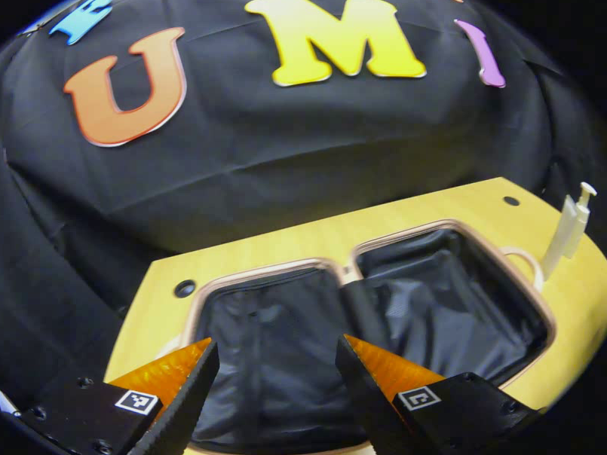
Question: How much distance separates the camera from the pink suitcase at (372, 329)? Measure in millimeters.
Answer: 224

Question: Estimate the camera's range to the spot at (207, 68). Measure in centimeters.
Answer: 31.5

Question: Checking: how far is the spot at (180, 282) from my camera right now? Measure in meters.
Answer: 0.414

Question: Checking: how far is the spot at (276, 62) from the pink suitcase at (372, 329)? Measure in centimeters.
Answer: 48.7

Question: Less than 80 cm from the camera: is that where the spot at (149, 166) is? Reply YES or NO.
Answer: YES.

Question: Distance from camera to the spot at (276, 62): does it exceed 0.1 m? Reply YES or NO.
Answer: YES.

